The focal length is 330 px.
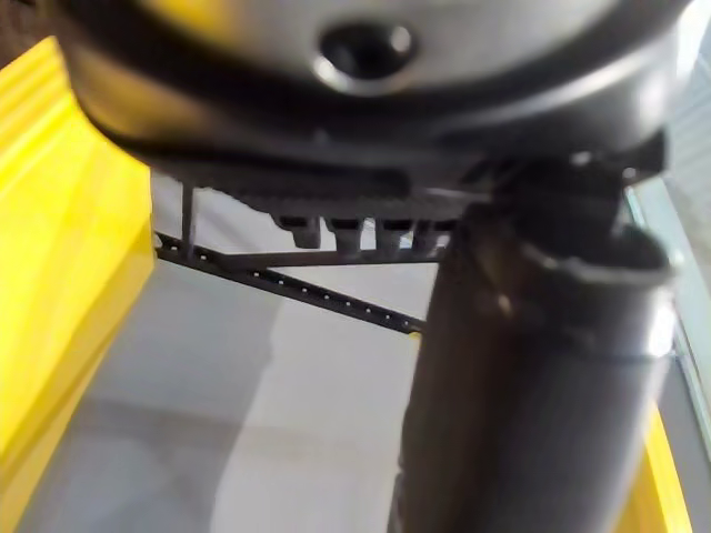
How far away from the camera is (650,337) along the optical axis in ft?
0.145

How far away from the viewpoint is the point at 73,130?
11.72 inches

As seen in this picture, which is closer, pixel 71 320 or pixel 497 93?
pixel 497 93

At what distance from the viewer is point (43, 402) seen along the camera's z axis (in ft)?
1.381

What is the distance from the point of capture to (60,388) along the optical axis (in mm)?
462

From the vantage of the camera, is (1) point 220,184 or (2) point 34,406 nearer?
(1) point 220,184

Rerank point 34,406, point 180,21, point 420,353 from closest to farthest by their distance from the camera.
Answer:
point 180,21, point 420,353, point 34,406

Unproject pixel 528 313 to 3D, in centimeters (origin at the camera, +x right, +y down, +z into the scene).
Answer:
(2.3, 0.4, 4.8)

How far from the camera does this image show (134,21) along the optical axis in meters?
0.042

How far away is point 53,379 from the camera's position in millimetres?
428

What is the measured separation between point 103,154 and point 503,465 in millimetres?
480

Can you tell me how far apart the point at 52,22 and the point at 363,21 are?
0.040 meters

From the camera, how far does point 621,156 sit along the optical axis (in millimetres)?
53

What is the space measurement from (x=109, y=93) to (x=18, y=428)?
1.713 feet

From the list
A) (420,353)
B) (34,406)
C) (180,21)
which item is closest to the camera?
(180,21)

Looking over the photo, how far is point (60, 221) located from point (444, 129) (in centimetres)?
42.6

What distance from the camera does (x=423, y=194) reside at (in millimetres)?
59

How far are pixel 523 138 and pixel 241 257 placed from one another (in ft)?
2.109

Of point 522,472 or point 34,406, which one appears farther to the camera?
point 34,406

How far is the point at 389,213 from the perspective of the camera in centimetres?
7.3

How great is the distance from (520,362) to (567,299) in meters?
0.011

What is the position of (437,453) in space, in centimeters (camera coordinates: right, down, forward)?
(1.2, 3.0, 6.0)

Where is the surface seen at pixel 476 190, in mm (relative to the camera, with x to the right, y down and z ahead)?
(18, -16, 57)
